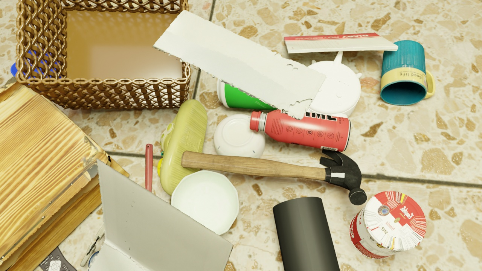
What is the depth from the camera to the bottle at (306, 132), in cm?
63.0
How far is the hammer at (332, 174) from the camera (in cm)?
60.3
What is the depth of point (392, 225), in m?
0.509
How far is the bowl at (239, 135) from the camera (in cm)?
67.7
